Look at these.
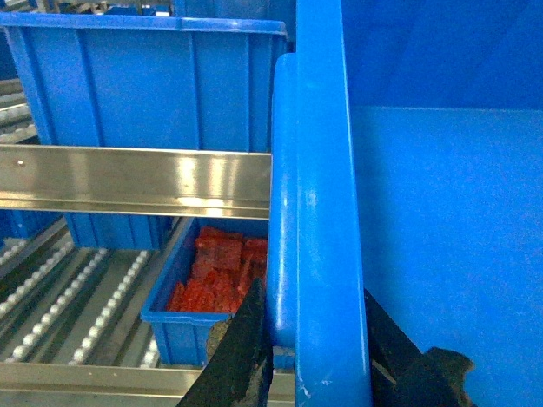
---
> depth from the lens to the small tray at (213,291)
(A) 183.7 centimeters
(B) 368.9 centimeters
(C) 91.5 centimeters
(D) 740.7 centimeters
(C) 91.5 centimeters
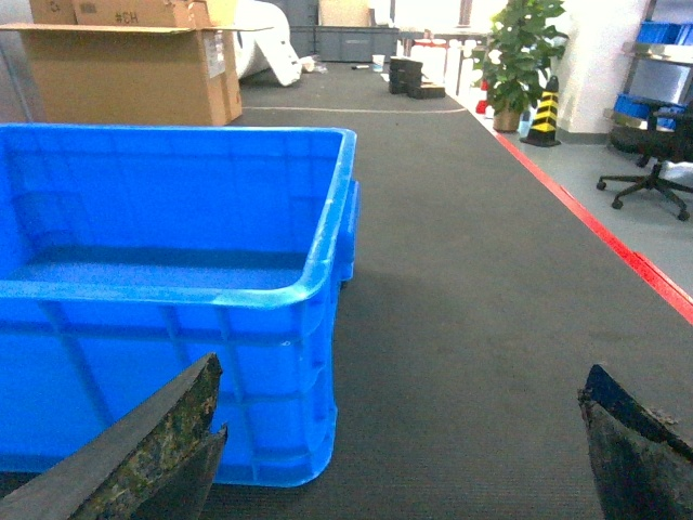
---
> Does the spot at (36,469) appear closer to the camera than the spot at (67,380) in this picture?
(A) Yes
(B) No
(B) No
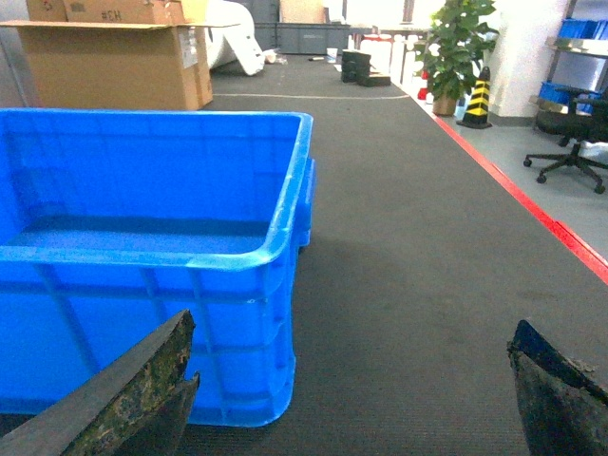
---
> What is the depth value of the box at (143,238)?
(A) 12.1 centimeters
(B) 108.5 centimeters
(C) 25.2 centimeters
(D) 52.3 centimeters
(D) 52.3 centimeters
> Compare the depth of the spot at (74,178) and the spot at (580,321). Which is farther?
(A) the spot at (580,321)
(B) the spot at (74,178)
(B) the spot at (74,178)
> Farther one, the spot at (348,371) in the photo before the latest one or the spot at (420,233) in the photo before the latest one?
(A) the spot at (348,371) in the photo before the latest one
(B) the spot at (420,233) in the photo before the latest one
(B) the spot at (420,233) in the photo before the latest one
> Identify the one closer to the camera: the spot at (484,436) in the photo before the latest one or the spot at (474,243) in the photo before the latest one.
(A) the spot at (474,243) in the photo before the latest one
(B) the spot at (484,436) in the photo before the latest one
(B) the spot at (484,436) in the photo before the latest one
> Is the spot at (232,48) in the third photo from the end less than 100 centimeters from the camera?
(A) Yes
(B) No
(A) Yes
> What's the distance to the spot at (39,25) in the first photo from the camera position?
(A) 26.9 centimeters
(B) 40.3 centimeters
(B) 40.3 centimeters
